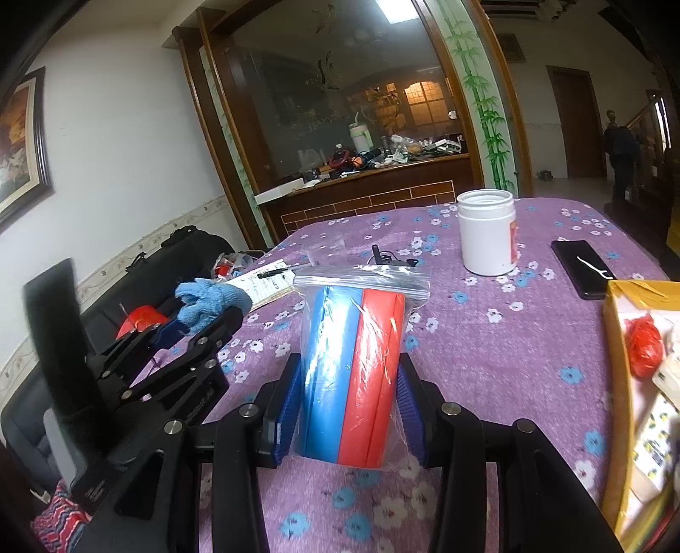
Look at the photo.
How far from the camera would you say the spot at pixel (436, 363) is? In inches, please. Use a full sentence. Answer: The spot at pixel (436, 363) has a depth from the camera of 9.3 inches.
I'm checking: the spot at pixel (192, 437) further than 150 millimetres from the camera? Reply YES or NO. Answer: NO.
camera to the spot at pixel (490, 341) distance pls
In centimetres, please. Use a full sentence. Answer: The camera is separated from the spot at pixel (490, 341) by 23.4 centimetres.
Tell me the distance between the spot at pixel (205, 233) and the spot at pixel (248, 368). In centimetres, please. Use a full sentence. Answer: The vector from the spot at pixel (205, 233) to the spot at pixel (248, 368) has a length of 138.3 centimetres.
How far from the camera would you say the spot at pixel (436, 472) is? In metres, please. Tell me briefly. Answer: The depth of the spot at pixel (436, 472) is 0.148 metres.
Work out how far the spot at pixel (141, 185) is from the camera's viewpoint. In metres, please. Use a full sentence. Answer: Measured from the camera, the spot at pixel (141, 185) is 1.134 metres away.
